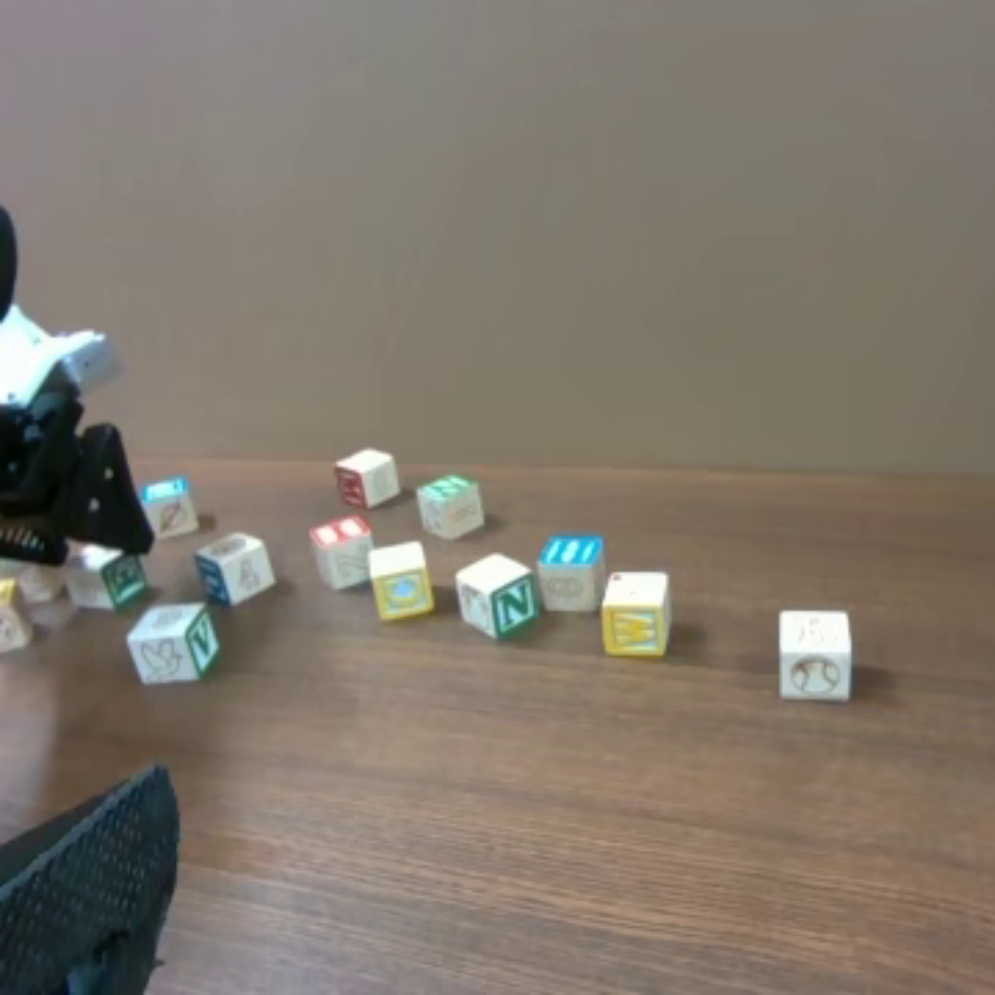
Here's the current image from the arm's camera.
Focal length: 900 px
Operator: If the end effector travels 10 centimetres straight along where it's pointed, does it stop short of the pale cube seen at 813,631?
Robot: Yes.
Operator: What's the horizontal offset of the pale cube seen at 813,631 from the tool tip in this view in cm?
Robot: Right 9 centimetres.
